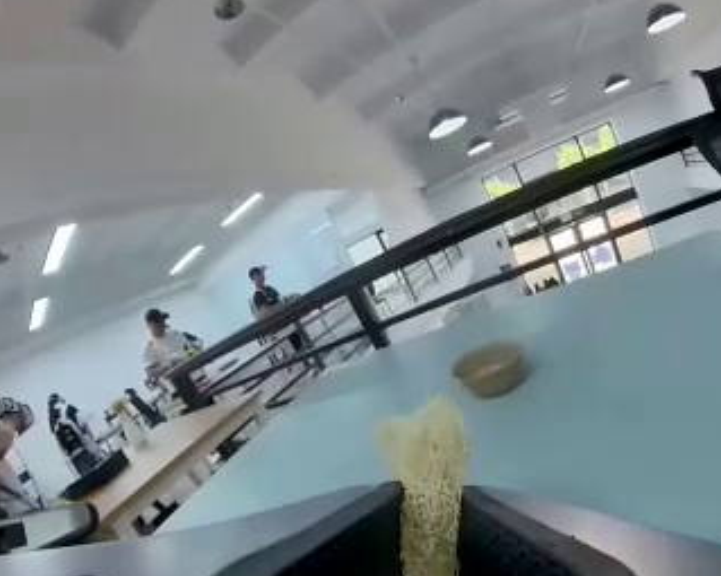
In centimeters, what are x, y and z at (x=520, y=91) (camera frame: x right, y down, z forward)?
(288.0, -381.9, 556.5)

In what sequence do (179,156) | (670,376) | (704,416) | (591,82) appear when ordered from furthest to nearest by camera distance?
(591,82) → (179,156) → (670,376) → (704,416)

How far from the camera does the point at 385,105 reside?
5.351 m

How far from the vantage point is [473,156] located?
22.974 feet

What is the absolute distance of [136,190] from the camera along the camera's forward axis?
2423 mm

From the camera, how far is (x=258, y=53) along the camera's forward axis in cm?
352.6

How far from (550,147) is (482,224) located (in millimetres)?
6772

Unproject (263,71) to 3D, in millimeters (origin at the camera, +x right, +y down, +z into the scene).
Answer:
(-1244, -2605, 3835)

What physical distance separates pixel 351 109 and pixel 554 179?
203.01 inches

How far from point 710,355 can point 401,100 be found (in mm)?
6009

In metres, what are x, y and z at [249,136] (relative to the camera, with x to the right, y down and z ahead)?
(-1.207, -1.603, 3.536)

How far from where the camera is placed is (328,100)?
4899 mm

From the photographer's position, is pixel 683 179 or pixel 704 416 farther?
pixel 683 179

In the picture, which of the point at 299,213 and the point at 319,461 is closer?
the point at 319,461

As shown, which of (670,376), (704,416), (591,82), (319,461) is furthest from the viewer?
(591,82)

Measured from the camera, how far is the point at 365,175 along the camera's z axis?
17.784 feet

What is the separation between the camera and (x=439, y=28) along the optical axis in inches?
152.99

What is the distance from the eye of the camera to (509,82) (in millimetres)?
5263

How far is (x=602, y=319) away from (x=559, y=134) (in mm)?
7348

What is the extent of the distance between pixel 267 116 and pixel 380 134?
287.9 cm

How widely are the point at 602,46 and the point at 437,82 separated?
3011 millimetres

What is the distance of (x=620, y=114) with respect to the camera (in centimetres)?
517.3
